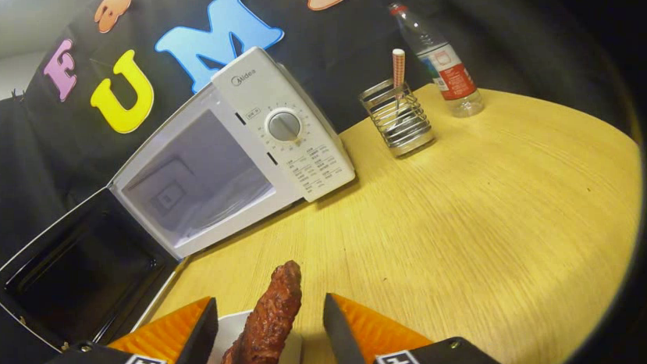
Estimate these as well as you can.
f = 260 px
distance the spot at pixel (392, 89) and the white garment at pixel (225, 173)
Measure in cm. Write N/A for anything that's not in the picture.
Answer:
N/A
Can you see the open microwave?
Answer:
yes
